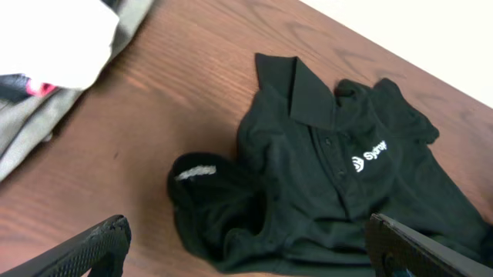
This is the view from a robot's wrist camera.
**Question:** Let me know the depth of the sleeve at (202, 178). [centimetres]
**Answer:** Around 26.6 centimetres.

**Question:** Hey, is the hand aimed at the sleeve at (202, 178) to within about 4.3 centimetres? (Y/N)
**Answer:** N.

